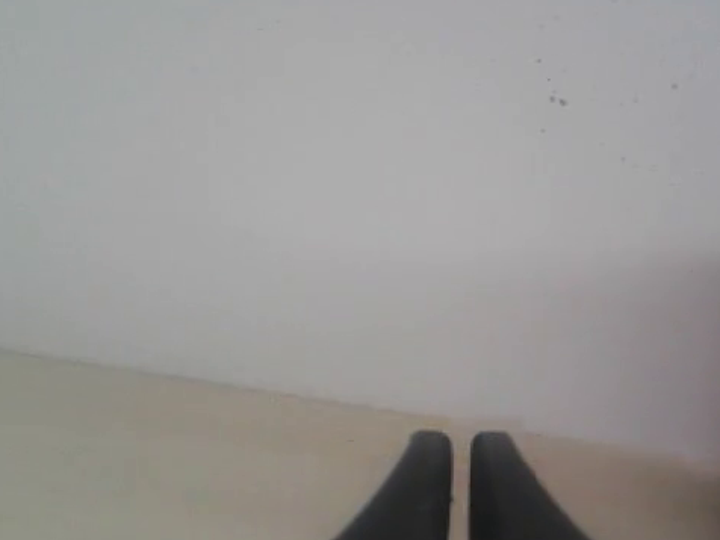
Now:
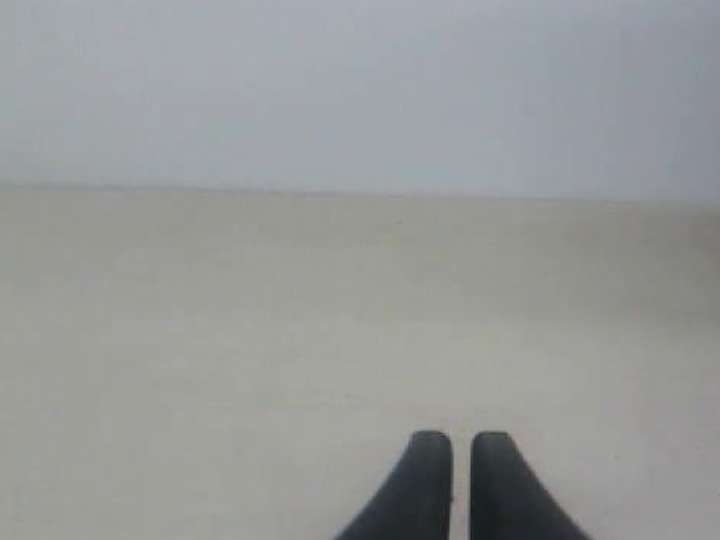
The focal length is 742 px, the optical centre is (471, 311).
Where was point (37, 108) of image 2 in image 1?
[23, 286]
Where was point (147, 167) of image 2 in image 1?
[116, 351]
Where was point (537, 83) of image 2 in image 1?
[492, 328]
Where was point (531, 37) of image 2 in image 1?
[491, 289]
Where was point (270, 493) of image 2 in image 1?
out of view
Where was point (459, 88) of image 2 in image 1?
[421, 322]
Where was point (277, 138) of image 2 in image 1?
[247, 342]
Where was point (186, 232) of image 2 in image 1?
[142, 424]
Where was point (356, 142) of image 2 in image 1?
[320, 355]
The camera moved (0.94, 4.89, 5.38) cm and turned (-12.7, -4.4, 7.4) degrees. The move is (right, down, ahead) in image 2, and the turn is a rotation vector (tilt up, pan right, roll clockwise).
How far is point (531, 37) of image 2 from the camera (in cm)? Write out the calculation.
Match in image 1: (491, 289)
Lens distortion: small
With the camera's turn undone = (491, 289) rotated by (12.7, 4.4, -7.4) degrees = (536, 114)
Disparity in y = 114 - 37 = 77 px
Pixels from centre = 114 - 311 = -197 px
Depth = (focal length * move down - pixels from centre * move ahead) / disparity = (742 * 4.89 - (-197) * 5.38) / 77 = (3628.38 - (-1059.86)) / 77 = 4688.24 / 77 = 60.9 cm
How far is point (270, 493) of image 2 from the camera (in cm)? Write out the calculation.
Match in image 1: out of view, so can't triangulate
Depth by eye: about 37.1 cm
